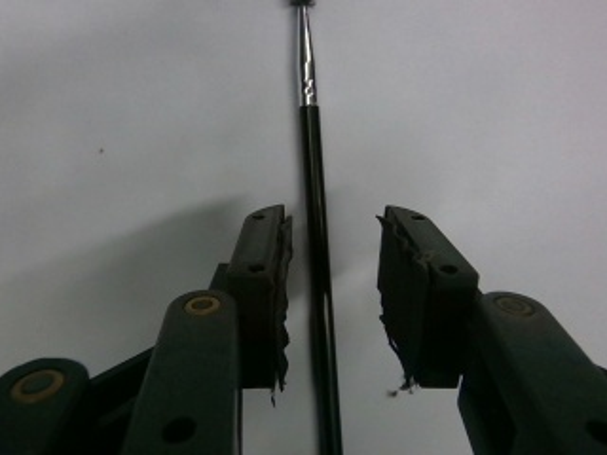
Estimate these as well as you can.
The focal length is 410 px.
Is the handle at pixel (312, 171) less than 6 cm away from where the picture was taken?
No.
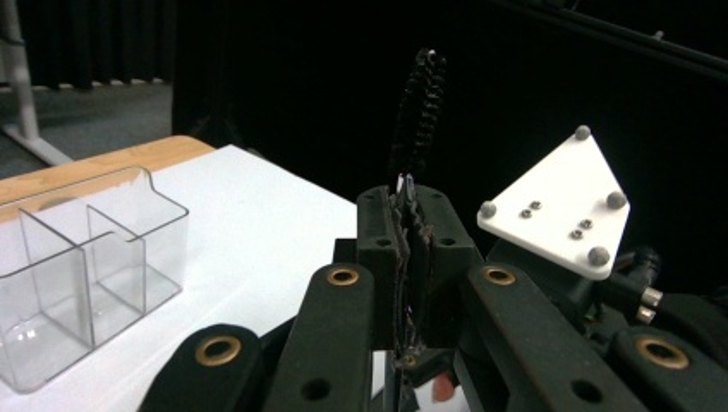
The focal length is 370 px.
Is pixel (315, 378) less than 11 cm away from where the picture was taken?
Yes.
